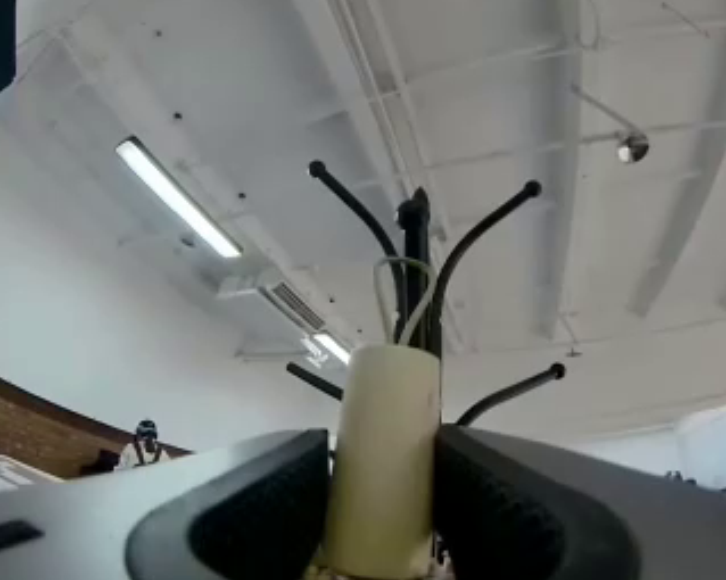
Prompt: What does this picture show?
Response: A gripper holds a pale cylindrical object with a loop on top in front of a black coat stand, beneath a white ceiling with lights and beams.

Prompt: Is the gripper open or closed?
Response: The gripper is closed around a cream-coloured cylindrical object.

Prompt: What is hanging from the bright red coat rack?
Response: The coat rack is black, not red.

Prompt: Along the viewing direction, how far away is the surface at [667, 96]? Use a full sentence.
Response: The surface at [667, 96] has a depth from the camera of 169 cm.

Prompt: Which has the larger depth value, the surface at [231, 189] or the surface at [565, 26]? Use a full sentence.
Response: When the surface at [231, 189] and the surface at [565, 26] are compared by camera distance, the farther is the surface at [231, 189].

Prompt: From the camera, how far is the surface at [360, 160]? Use a full sentence.
Response: The depth of the surface at [360, 160] is 253 cm.

Prompt: Let me know the depth of the spot at pixel [385, 449]. Use a full sentence.
Response: The spot at pixel [385, 449] has a depth from the camera of 10 cm.

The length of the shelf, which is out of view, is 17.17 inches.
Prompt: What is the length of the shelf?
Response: The shelf is 17.17 inches long.

